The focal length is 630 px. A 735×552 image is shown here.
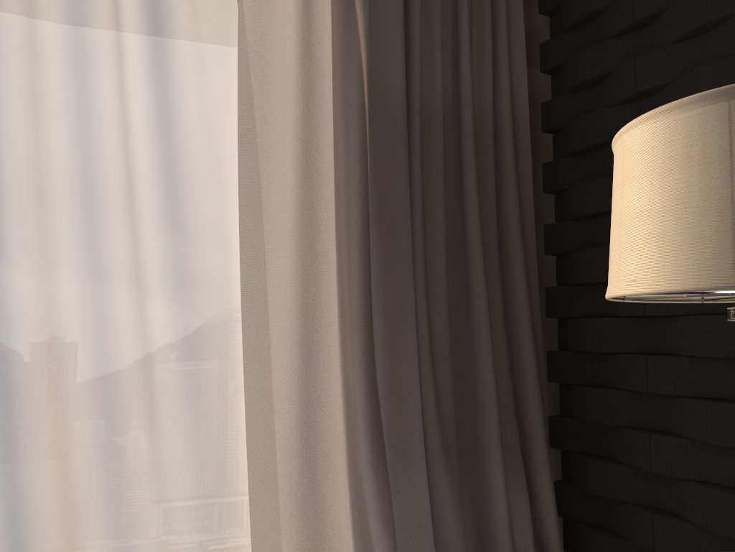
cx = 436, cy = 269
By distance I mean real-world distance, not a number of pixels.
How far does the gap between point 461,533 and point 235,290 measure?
0.87 meters

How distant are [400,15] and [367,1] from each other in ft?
0.39

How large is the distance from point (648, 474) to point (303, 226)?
1107 mm

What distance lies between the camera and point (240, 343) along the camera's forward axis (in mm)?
1522

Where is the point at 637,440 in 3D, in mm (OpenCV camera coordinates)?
(525, 447, 1658)

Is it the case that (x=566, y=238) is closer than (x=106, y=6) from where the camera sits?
No

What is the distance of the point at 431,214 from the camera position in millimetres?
1856

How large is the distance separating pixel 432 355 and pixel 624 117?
0.85 metres

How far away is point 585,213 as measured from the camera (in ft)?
6.06

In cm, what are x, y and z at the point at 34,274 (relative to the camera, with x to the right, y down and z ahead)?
(-80, 1, 125)

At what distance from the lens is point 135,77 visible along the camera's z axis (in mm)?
1453

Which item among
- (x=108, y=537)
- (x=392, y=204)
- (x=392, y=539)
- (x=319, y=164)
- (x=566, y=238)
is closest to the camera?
(x=108, y=537)

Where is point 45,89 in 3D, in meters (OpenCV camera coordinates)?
(-0.82, -0.38, 1.32)

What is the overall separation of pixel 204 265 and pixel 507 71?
118 cm

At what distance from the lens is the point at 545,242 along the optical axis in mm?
2002

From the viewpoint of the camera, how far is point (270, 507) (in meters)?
1.51

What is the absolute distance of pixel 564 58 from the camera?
1.99m

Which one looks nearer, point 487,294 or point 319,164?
point 319,164

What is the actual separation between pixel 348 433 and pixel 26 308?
783mm

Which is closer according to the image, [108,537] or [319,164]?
[108,537]

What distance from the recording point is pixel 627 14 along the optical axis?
1.74 metres

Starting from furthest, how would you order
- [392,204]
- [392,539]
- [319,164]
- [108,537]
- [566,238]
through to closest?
[566,238] > [392,204] > [319,164] > [392,539] > [108,537]

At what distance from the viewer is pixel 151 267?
1441 mm
